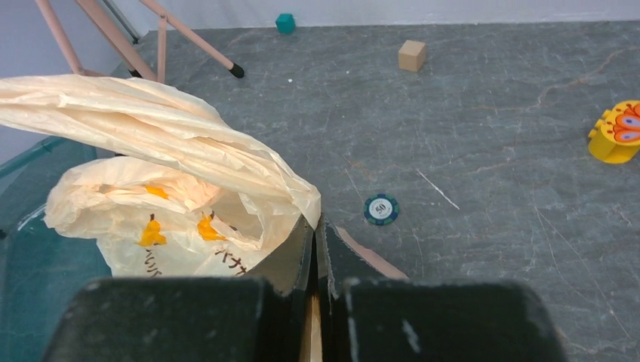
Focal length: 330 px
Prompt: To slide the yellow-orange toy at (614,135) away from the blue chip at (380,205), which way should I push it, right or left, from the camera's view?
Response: Right.

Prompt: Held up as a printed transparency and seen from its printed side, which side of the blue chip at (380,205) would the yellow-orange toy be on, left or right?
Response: Right.

